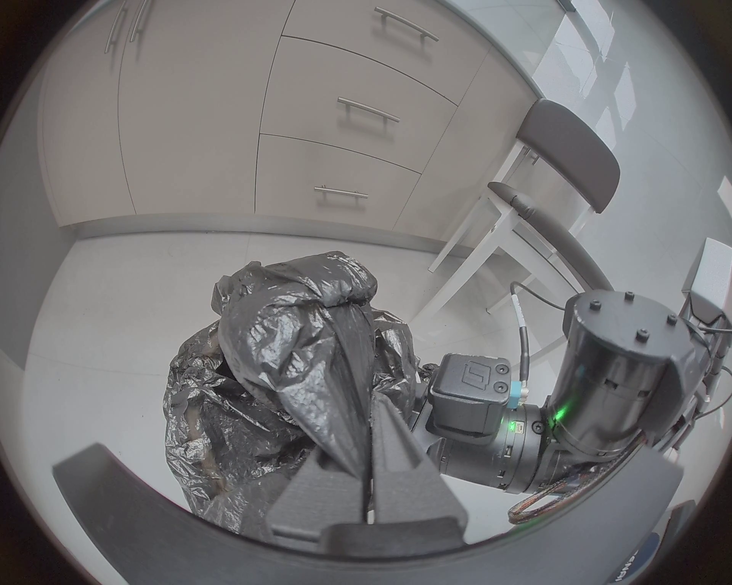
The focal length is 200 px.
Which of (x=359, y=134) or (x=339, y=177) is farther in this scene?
(x=339, y=177)

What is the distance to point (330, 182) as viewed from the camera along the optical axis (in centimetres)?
49.0

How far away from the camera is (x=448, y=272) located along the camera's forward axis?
34.46 inches

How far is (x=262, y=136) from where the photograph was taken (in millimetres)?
340

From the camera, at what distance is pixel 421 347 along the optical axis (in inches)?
22.01

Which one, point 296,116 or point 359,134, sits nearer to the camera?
point 296,116

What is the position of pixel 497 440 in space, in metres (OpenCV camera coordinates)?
(0.079, 0.088, 0.086)

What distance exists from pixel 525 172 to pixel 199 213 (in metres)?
1.17

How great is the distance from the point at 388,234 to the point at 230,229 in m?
0.58

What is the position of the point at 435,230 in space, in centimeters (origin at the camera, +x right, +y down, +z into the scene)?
(27.7, -24.8, 74.4)

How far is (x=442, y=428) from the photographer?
96 millimetres

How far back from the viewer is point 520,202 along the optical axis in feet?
0.83

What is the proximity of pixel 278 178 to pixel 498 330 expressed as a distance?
980mm

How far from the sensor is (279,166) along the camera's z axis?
41.1 centimetres

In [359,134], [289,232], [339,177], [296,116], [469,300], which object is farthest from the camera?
[469,300]

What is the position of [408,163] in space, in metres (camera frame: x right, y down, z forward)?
(0.121, -0.366, 0.491)

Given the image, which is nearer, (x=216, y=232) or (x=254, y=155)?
(x=254, y=155)

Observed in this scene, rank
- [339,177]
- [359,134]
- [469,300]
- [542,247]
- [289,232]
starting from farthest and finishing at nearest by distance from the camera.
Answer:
[469,300] > [289,232] > [339,177] > [359,134] > [542,247]

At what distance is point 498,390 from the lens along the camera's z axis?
74 mm

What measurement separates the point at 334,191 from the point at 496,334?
81.6 cm

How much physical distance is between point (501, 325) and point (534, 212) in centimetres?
70.0

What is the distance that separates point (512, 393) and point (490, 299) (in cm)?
97.2

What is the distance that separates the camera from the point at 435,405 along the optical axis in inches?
3.46
